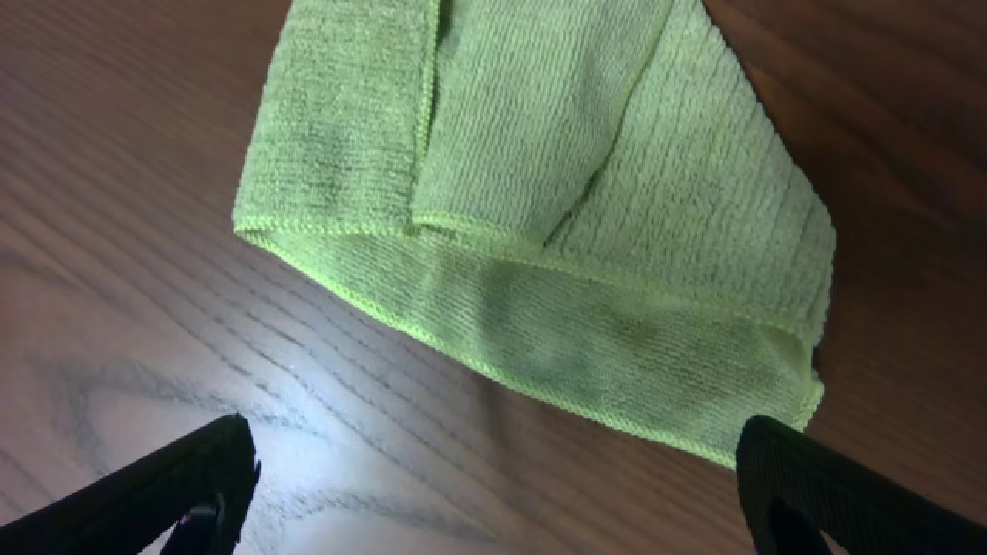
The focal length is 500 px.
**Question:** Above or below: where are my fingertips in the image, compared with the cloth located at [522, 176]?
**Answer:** below

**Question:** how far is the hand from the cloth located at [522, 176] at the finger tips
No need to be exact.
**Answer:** roughly 3 in

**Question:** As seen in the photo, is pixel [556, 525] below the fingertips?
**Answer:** yes

